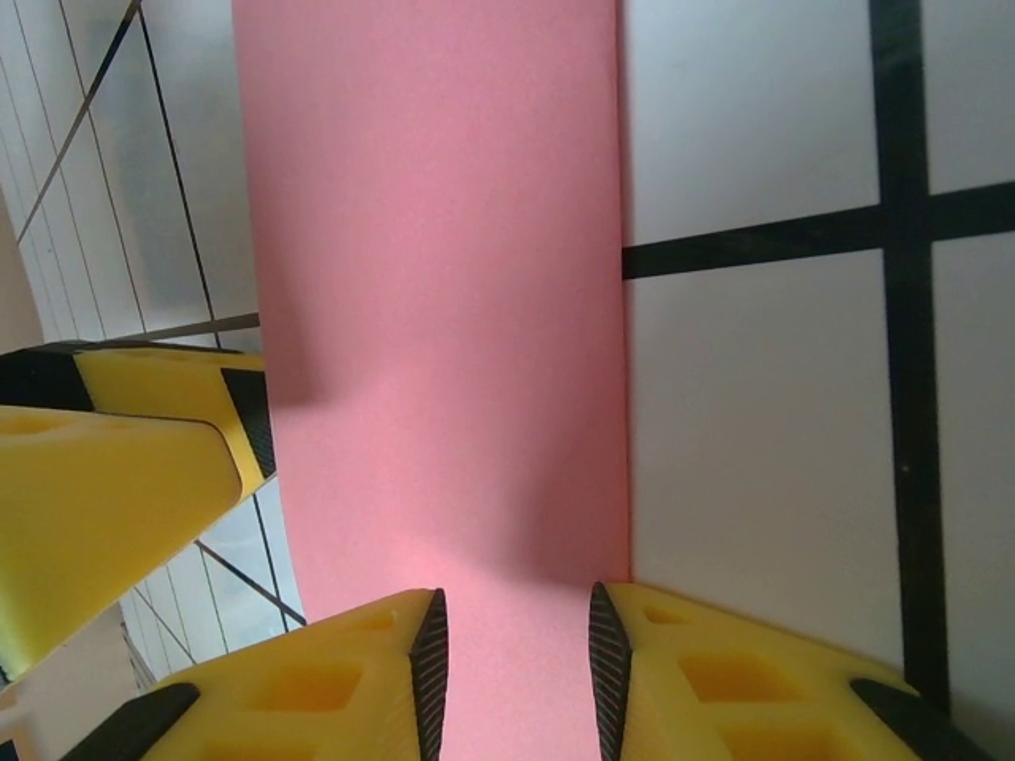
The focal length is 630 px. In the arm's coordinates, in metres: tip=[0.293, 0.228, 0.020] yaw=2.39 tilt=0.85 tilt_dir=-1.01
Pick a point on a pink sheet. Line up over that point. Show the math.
Pink sheet: at (435, 175)
Where the gripper would land: (565, 592)
Error right in the picture ~ -0.027 m
Error up in the picture ~ 0.064 m
Picture right, in the arm's axes = (cos(yaw), sin(yaw)) = (cos(2.39), sin(2.39)) = (-0.731, 0.683)
Picture up, in the arm's axes = (-sin(yaw), cos(yaw)) = (-0.683, -0.731)
Move = error right * picture right + error up * picture up = -0.027 * (-0.731, 0.683) + 0.064 * (-0.683, -0.731) = (-0.024, -0.065) m
New position = tip + move = (0.293, 0.228) + (-0.024, -0.065) = (0.269, 0.163) m
Distance to move = sqrt((-0.024)**2 + (-0.065)**2) = 0.069 m
Lined up to begin with (within 0.02 m)? 0.069 >= 0.02, so no
